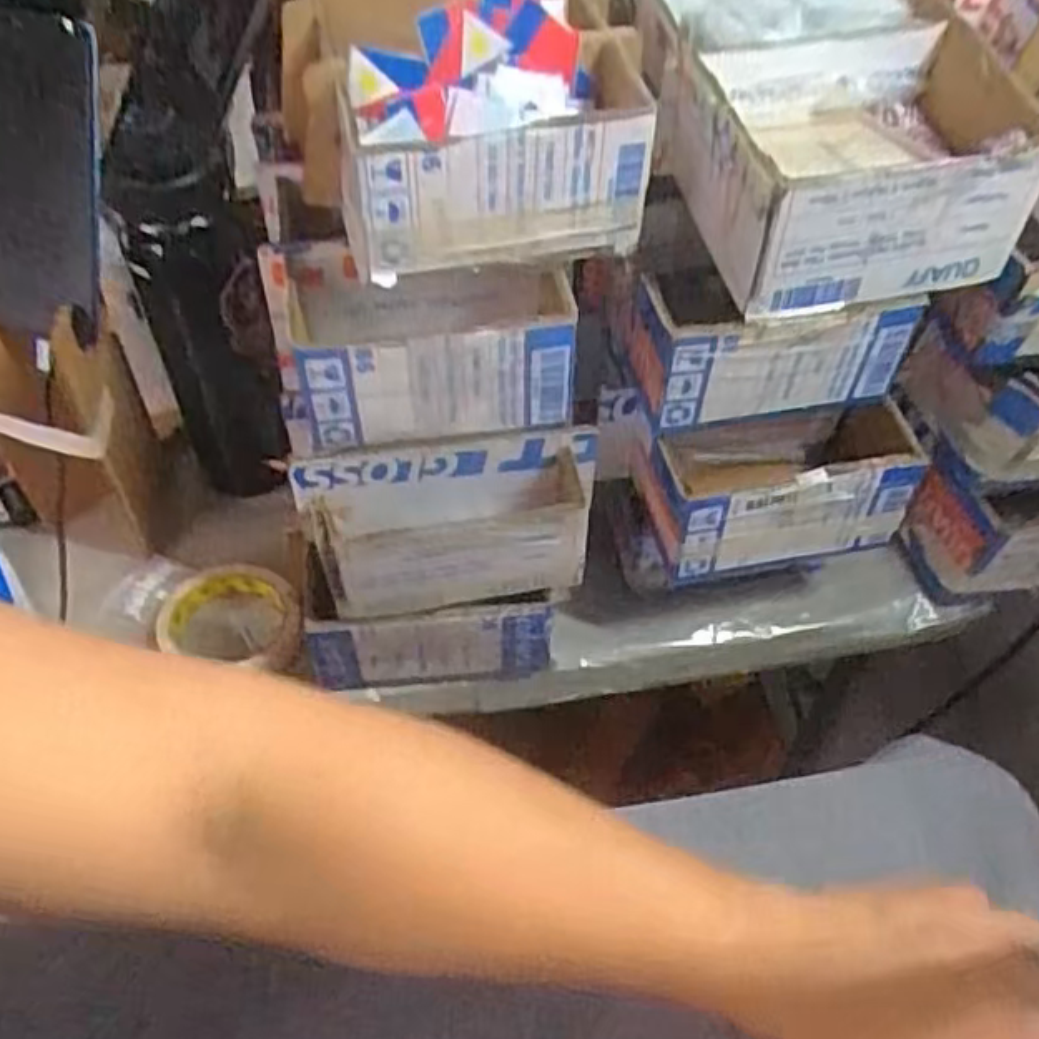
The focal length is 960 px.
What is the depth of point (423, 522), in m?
0.546
